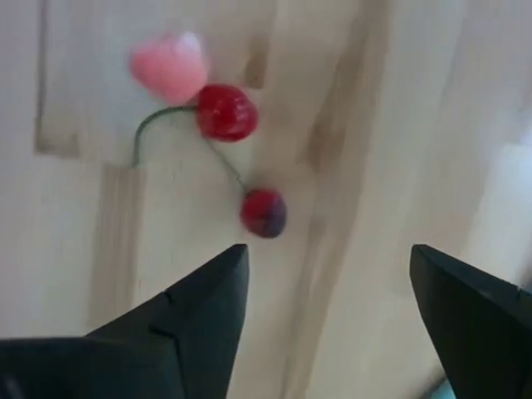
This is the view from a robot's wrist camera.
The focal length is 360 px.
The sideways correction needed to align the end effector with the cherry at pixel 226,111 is 4.2 centimetres left.
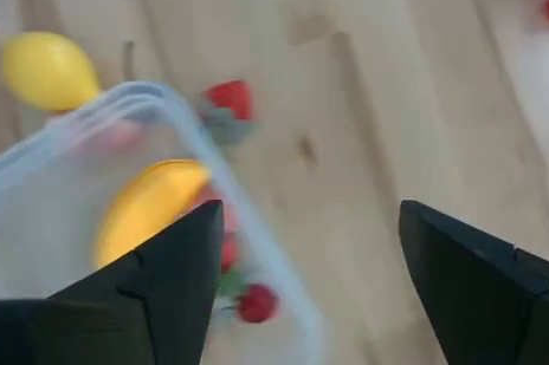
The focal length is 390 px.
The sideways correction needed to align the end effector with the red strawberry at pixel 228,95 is 4.4 centimetres left.
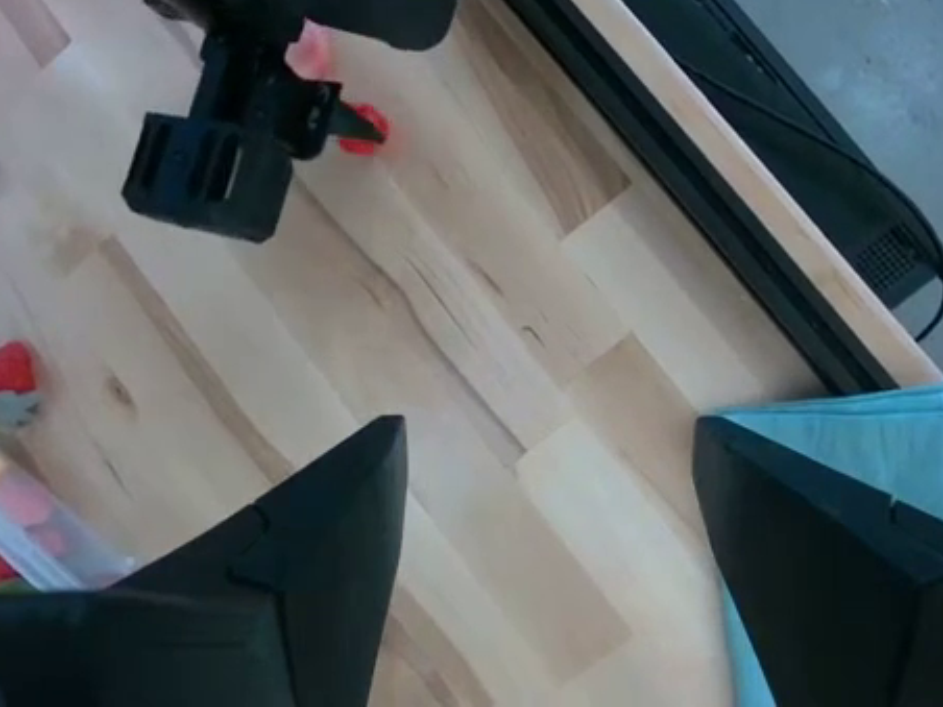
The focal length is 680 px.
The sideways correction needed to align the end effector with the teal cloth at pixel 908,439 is 15.9 centimetres right.
